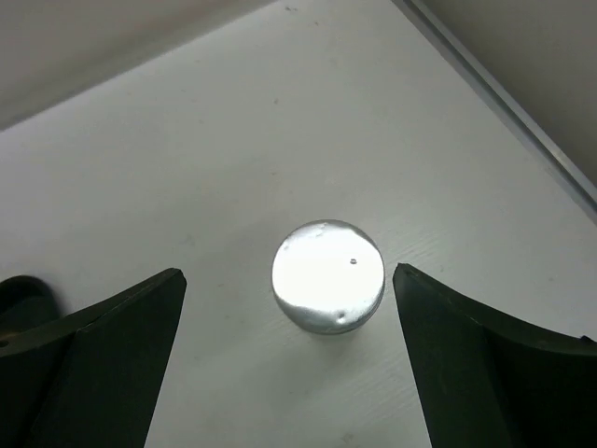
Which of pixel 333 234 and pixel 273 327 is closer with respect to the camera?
pixel 333 234

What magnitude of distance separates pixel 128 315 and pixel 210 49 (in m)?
0.416

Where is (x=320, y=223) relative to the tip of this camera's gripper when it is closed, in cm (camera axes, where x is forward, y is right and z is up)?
(3.8, 1.5, 2.1)

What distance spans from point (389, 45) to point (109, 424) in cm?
44.0

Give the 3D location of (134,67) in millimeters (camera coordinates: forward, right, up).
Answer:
(441, -201, 194)

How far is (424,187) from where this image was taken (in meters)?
0.353

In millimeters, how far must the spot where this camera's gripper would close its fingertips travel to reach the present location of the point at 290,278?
30

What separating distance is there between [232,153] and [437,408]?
0.328 m

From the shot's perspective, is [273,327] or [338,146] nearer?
[273,327]

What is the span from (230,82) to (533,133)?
1.066 ft

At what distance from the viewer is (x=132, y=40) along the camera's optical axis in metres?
0.442

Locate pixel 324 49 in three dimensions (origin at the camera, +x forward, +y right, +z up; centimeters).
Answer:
(42.1, 2.8, 20.5)

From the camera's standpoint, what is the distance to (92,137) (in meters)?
0.409

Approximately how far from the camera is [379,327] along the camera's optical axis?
31.3 cm

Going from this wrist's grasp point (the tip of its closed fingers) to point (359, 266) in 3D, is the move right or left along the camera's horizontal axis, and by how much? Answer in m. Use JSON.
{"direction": "right", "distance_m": 0.034}

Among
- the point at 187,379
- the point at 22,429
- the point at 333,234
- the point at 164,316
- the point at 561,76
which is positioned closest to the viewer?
the point at 22,429

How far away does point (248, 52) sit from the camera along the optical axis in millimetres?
430

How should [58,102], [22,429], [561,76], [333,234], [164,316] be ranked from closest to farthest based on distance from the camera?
[22,429] < [164,316] < [333,234] < [561,76] < [58,102]

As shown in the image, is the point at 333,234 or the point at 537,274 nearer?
the point at 333,234

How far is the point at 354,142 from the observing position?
0.376 m

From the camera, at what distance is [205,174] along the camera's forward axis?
0.379m

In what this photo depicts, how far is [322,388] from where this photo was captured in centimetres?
30.1

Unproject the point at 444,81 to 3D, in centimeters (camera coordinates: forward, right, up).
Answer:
(39.1, 15.5, 15.6)

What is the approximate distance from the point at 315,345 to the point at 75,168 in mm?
318

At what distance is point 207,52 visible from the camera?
1.433ft

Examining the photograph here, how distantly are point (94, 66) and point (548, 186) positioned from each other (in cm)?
52.0

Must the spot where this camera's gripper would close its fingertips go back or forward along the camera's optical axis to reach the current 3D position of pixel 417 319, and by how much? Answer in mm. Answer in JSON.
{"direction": "back", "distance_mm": 29}
